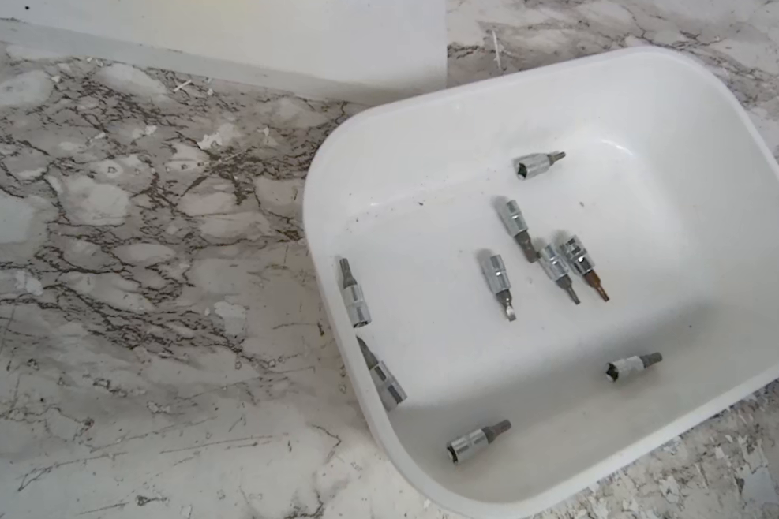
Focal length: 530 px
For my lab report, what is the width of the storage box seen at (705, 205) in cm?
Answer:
16.6 centimeters
